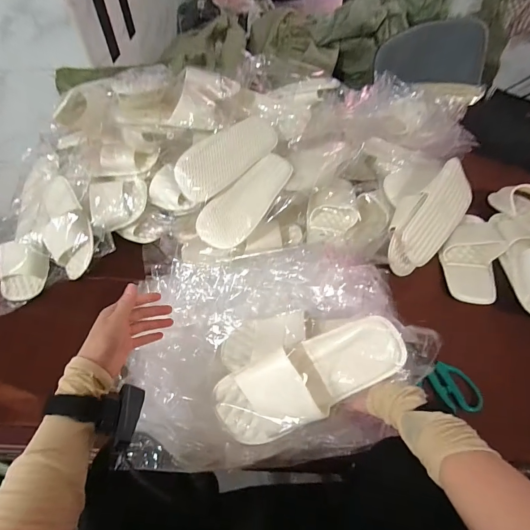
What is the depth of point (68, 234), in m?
0.69
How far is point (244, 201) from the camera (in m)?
0.65
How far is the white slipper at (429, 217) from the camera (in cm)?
68.9
